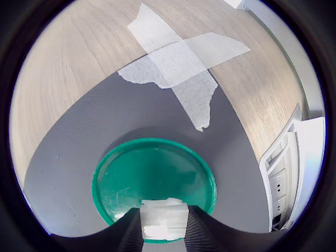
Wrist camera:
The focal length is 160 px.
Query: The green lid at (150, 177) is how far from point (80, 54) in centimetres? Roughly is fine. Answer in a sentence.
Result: Between point (80, 54) and the green lid at (150, 177), the distance is 11 cm.
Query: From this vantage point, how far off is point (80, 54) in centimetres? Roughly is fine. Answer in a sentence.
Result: From the lens, point (80, 54) is about 10 cm away.
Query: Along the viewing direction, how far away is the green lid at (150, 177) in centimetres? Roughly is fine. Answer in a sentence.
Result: The green lid at (150, 177) sits 10 cm from the camera.
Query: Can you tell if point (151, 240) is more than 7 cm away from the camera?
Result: yes
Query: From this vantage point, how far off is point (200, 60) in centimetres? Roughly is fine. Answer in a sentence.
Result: Measured from the camera, point (200, 60) is 11 cm away.
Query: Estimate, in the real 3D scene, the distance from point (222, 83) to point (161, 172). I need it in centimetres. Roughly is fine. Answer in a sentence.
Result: As the crow flies, point (222, 83) to point (161, 172) is 7 cm.
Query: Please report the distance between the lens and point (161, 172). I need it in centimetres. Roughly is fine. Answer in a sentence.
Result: Relative to the camera, point (161, 172) sits at a depth of 10 cm.
